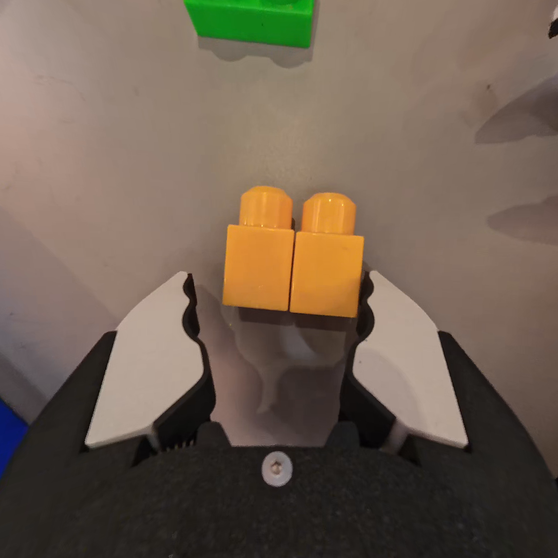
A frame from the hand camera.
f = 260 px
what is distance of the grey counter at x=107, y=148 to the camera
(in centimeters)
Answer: 15.6cm
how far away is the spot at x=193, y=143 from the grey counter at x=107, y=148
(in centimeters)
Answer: 5.2cm
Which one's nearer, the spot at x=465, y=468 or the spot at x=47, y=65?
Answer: the spot at x=465, y=468
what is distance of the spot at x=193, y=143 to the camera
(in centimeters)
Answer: 15.3cm
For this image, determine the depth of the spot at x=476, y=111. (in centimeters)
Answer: 14.3cm
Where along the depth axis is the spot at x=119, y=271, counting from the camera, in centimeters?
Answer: 15.7cm
